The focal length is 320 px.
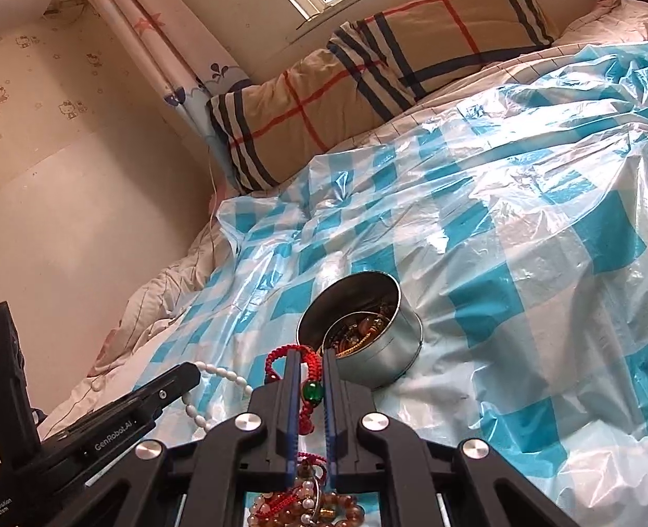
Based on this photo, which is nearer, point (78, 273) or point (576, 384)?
point (576, 384)

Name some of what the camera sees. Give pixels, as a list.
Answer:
- red cord bracelet (306, 392)

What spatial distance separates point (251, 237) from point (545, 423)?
699 mm

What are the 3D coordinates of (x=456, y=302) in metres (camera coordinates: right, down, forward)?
(0.104, 0.030, 0.235)

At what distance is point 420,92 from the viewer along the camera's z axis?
0.805m

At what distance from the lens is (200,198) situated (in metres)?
1.272

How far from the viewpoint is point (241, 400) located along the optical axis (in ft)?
0.967

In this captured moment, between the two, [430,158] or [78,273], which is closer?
[430,158]

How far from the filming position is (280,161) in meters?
0.981

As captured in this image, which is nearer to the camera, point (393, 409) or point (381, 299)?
point (393, 409)

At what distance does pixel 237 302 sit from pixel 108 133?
1022 mm

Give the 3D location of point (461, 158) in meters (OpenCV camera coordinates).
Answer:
(0.211, -0.163, 0.439)

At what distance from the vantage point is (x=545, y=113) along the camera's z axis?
37.8 centimetres

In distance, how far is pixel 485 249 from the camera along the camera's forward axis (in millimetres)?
246

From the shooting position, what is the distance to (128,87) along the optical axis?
43.27 inches

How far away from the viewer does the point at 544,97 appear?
40.7cm

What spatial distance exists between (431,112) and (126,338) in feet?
2.971

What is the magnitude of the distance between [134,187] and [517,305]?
3.985 feet
